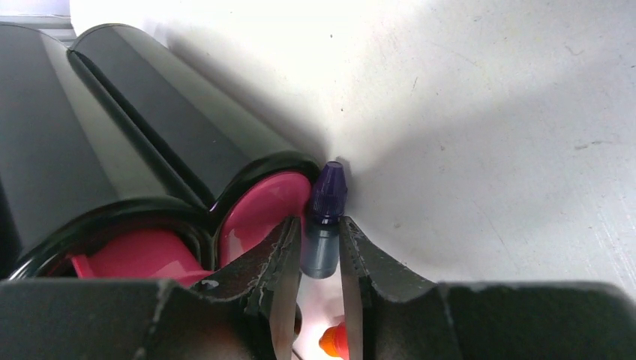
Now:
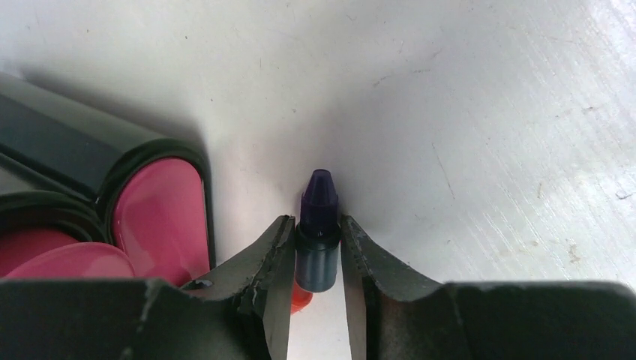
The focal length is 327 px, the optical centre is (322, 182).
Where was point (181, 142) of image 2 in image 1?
[306, 157]
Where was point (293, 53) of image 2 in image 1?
[465, 80]
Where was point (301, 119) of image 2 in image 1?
[451, 161]
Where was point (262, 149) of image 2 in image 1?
[391, 180]
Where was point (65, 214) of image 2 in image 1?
[182, 221]
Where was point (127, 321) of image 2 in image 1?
on the gripper
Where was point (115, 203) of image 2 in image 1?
[228, 213]
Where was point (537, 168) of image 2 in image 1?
out of view
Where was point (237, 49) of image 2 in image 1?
[389, 62]
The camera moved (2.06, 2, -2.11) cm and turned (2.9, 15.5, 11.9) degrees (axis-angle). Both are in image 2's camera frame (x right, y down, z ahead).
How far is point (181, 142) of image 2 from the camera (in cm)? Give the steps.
Same point in image 1: (306, 157)
Lens distortion: small
Corrected for the turn = (306, 157) rotated by (-2.9, -15.5, -11.9) degrees = (211, 186)
Disparity in y = 186 - 142 = 44 px
Pixels from centre = 186 - 182 = 4 px
Depth = (focal length * move down - pixels from centre * move ahead) / disparity = (327 * 2 - 4 * (-2.11)) / 44 = (654 - (-8.44)) / 44 = 662.44 / 44 = 15.1 cm
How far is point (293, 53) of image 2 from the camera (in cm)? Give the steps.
Same point in image 1: (465, 80)
Lens distortion: small
Corrected for the turn = (465, 80) rotated by (-2.9, -15.5, -11.9) degrees = (348, 88)
Disparity in x = 348 - 293 = 55 px
Pixels from centre = 348 - 322 = 26 px
Depth = (focal length * move right - pixels from centre * move ahead) / disparity = (327 * 2.06 - 26 * (-2.11)) / 55 = (673.62 - (-54.86)) / 55 = 728.48 / 55 = 13.2 cm
